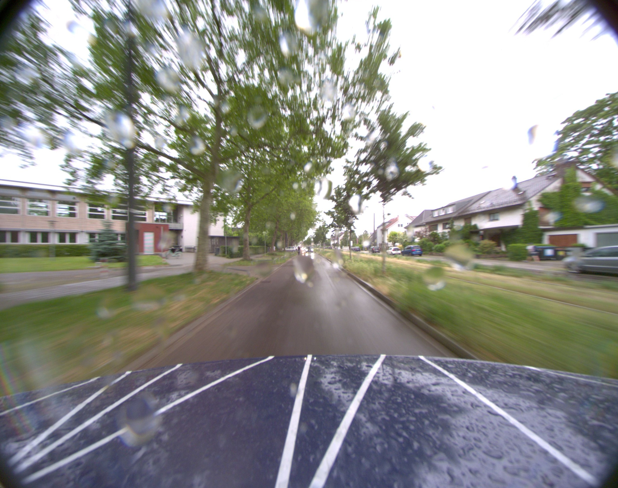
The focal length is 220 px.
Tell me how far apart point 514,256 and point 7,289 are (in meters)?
33.3

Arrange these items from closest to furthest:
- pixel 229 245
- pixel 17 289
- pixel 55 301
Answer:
pixel 55 301 < pixel 17 289 < pixel 229 245

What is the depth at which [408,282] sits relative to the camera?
7357 mm

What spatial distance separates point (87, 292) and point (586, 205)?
42.9 metres

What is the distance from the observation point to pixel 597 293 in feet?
25.6

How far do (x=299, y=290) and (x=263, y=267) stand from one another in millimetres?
8625

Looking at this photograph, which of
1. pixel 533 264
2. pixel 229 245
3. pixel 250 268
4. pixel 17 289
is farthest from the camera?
pixel 229 245

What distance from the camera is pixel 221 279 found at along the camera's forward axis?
972 centimetres

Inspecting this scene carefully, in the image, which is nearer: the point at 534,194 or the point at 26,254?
the point at 26,254

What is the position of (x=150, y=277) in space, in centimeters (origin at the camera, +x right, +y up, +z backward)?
(-815, -161, -1109)

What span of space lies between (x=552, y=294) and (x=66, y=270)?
25.0m

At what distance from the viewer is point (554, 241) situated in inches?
914

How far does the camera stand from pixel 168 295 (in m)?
6.67

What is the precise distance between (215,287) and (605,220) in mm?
40404

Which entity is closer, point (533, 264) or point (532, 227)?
point (533, 264)

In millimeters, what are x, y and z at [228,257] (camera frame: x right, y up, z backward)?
(-10151, -1391, -27000)

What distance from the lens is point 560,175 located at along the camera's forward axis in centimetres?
2461

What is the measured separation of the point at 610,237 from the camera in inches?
748

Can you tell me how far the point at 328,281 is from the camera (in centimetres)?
990

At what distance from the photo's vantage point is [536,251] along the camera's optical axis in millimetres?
18044

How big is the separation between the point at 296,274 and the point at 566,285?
1206cm

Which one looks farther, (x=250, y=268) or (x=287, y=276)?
(x=250, y=268)

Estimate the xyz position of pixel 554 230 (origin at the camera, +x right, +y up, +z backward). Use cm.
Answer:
(2582, 170, -2291)
